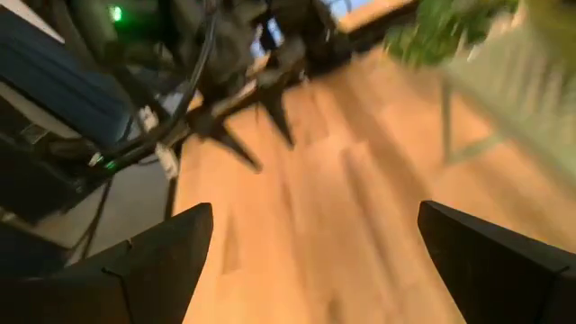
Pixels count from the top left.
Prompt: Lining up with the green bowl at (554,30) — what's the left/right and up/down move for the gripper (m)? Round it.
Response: You'd go 0.14 metres to the right and 0.07 metres up.

